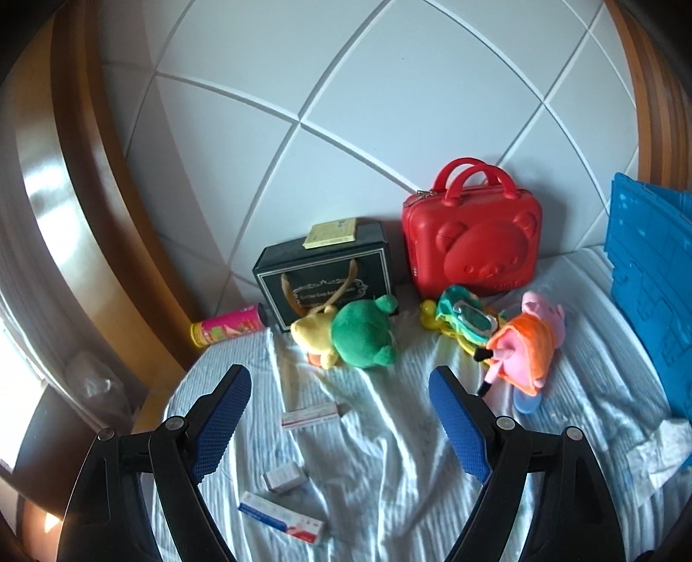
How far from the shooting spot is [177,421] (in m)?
0.07

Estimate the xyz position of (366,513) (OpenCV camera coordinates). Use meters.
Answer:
(0.034, 0.291, 0.267)

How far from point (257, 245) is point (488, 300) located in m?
0.55

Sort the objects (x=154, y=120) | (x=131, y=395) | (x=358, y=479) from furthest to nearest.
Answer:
(x=131, y=395), (x=154, y=120), (x=358, y=479)

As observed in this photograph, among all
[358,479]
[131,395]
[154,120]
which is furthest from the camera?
[131,395]

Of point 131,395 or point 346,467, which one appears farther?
point 131,395

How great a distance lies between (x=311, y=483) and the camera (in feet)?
1.05

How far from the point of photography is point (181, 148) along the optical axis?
0.46m

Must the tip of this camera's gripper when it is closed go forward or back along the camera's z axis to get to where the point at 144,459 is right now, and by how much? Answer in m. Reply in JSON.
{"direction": "back", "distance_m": 0.076}

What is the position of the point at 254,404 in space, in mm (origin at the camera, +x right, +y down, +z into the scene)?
(-165, 208, 460)

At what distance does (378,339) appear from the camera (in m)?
0.44

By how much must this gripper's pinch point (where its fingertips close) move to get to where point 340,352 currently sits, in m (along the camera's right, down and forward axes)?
(-0.002, 0.066, 0.330)

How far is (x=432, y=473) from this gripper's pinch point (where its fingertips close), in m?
0.29

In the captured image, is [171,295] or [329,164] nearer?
[329,164]

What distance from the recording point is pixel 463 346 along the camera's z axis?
17.33 inches

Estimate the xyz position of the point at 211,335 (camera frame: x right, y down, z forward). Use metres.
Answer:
(-0.323, 0.101, 0.606)

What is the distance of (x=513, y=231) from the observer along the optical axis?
1.326 ft

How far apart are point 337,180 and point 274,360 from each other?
0.40 m

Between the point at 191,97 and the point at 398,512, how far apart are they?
824 millimetres

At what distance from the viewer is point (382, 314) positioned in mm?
459

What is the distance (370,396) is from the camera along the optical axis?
0.42 meters

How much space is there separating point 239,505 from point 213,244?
1.901 feet

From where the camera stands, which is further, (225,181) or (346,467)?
(225,181)

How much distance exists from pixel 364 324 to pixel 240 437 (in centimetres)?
30.3

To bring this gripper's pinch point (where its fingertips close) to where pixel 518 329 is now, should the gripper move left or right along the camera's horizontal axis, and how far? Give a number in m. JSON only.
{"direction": "right", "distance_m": 0.249}

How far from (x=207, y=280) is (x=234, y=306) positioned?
11.2 cm

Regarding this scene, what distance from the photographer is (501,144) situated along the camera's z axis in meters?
0.45
